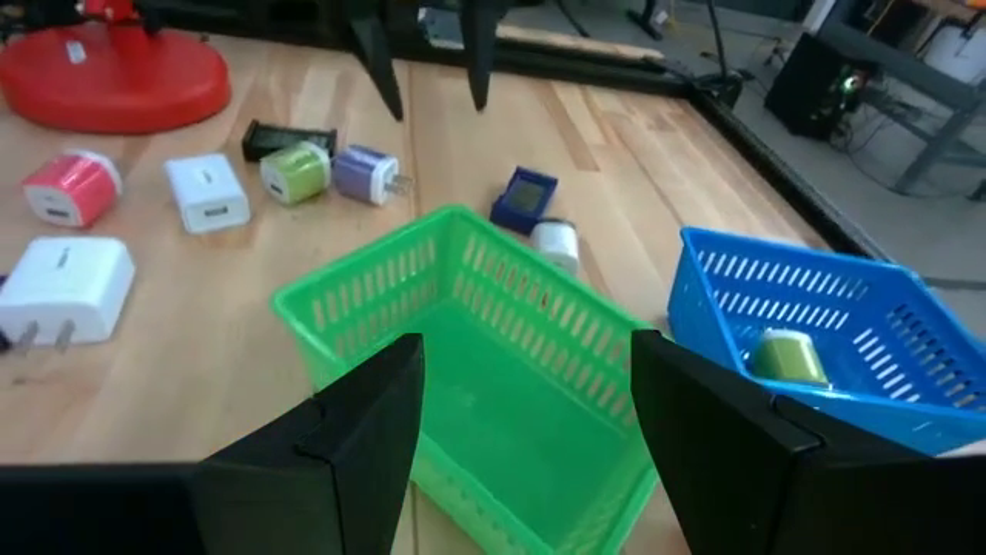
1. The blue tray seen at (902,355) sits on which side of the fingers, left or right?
Right.
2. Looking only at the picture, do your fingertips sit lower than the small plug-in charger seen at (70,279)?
Yes.
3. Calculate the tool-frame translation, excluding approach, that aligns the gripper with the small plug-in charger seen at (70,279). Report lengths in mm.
198 millimetres to the left / 25 millimetres down.
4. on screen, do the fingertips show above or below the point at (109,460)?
Above.
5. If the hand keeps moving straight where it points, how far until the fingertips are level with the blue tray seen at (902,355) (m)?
0.162 metres.
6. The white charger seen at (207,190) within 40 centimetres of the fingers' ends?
Yes.
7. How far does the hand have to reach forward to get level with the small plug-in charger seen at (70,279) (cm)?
10.9 centimetres.
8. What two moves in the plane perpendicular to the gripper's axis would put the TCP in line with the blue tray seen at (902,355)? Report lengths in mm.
231 millimetres to the right / 93 millimetres down.
